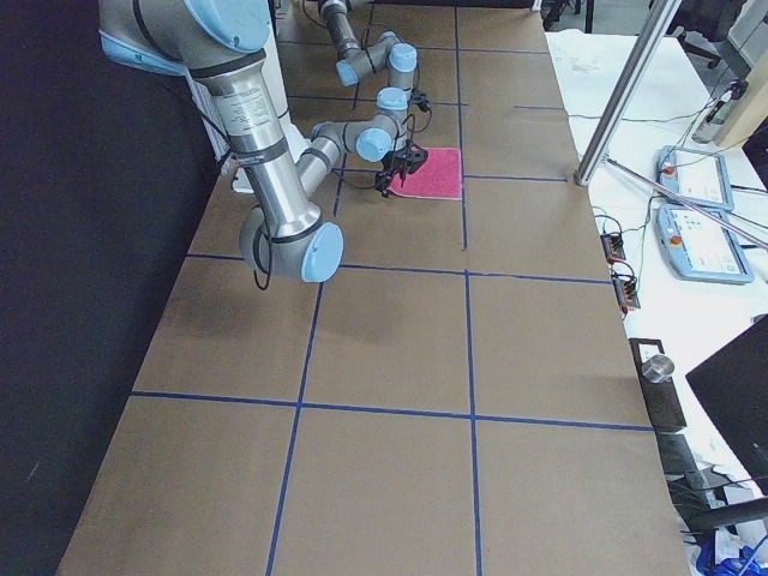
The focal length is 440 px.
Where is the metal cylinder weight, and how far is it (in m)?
(657, 369), 1.077 m
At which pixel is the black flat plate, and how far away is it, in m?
(663, 400), 1.066 m
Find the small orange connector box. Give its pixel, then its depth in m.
(612, 243), 1.380 m
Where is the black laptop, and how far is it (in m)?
(732, 385), 0.880 m
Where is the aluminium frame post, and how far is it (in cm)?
(637, 78), 112.3 cm
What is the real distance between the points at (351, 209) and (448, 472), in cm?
80.3
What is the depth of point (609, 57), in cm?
208.2
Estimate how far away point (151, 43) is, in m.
0.63
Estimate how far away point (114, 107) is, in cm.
100.7
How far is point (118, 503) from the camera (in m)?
0.90
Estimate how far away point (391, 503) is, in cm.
90.3
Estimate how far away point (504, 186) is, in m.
1.44
